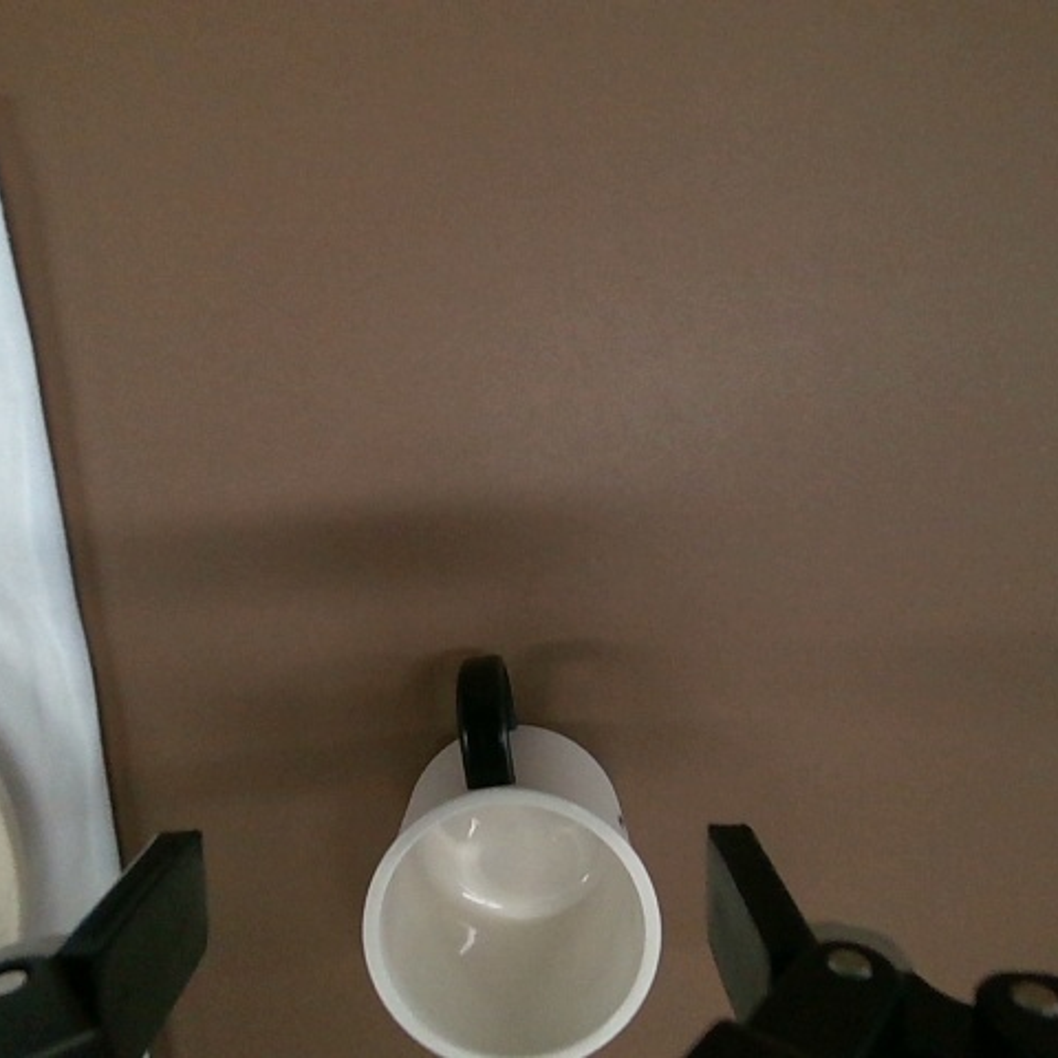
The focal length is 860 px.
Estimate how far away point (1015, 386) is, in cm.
33.3
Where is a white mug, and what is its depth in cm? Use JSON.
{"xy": [514, 931], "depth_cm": 34.8}
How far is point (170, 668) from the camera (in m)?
0.348
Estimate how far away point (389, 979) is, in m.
0.279
